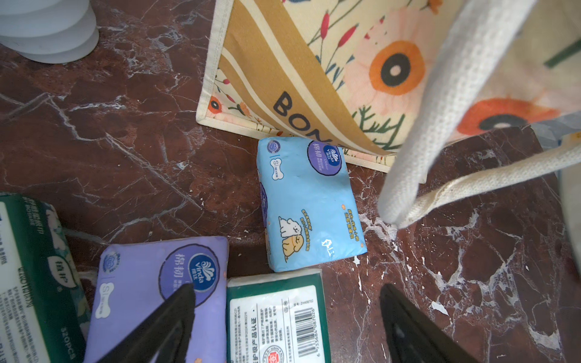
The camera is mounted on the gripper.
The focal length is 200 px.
Rotate the picture 90 degrees anticlockwise: which edge, bottom or top, is the green pack seen at x=49, y=295 now closer to?
(1) top
(2) bottom
2

If the image is revealed gradually from the bottom up, which of the green pack seen at x=49, y=295 or the bright blue pack seen at x=313, y=232 appears first?
(1) the green pack
(2) the bright blue pack
1

If the green pack seen at x=49, y=295 tows the bright blue pack seen at x=313, y=232 behind it, which way is the pair heading in the image, right or left?
(1) right
(2) left
2

Taking the top-left corner as the origin, which would have the minimum y pixel coordinate, the green pack seen at x=49, y=295 or the bright blue pack seen at x=313, y=232?
(1) the green pack
(2) the bright blue pack
2

